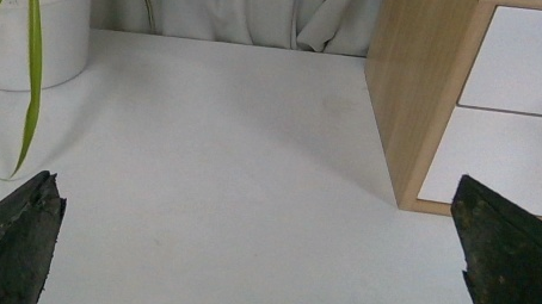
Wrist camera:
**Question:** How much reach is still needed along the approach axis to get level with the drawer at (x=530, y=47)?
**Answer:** 214 mm more.

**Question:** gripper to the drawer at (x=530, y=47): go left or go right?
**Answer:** Looks like right.

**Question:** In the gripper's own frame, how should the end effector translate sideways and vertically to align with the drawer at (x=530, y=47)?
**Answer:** The gripper should go 208 mm right and 61 mm down.

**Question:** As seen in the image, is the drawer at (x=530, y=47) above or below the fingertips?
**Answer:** In the image, the drawer at (x=530, y=47) is above the fingertips.

